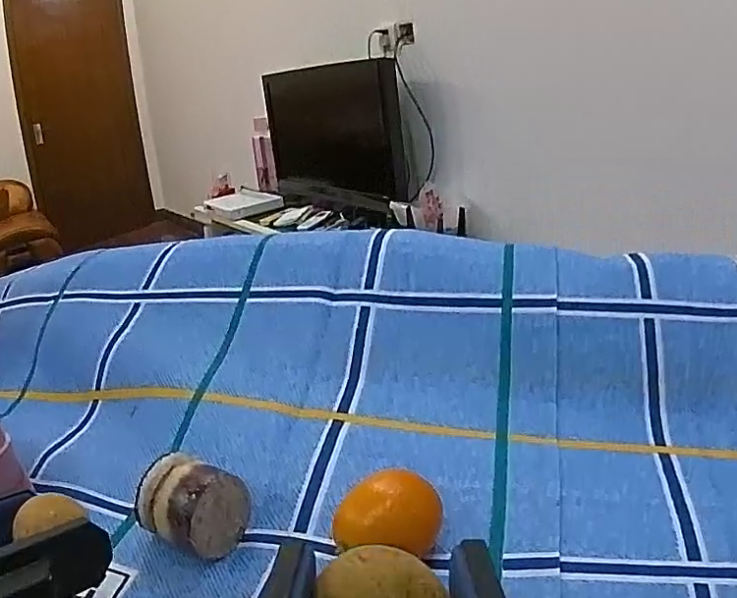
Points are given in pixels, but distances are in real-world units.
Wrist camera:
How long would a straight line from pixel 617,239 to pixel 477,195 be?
1.5 ft

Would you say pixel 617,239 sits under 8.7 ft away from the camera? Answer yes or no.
yes

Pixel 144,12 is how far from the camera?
11.9 ft

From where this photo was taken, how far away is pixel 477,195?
5.6 ft

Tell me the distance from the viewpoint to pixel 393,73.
5.4 ft

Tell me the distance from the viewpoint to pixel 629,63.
3.9 ft

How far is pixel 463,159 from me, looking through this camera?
5.6 ft

